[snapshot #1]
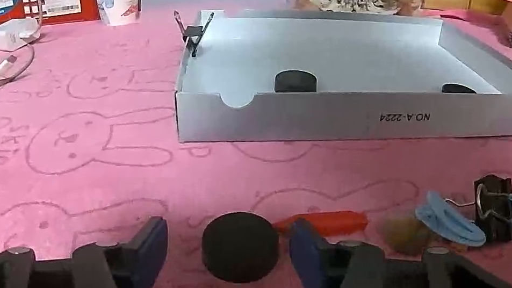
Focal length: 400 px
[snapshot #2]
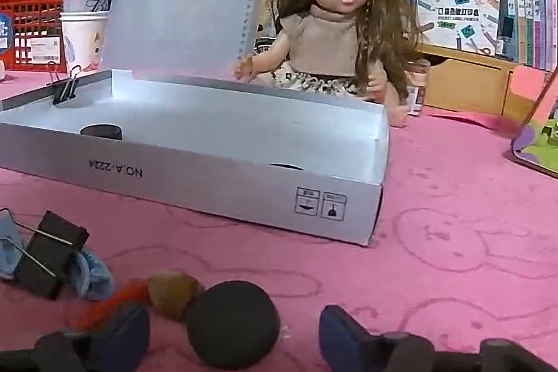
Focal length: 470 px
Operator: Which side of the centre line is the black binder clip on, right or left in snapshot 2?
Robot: left
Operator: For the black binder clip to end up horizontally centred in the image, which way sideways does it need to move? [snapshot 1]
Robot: left
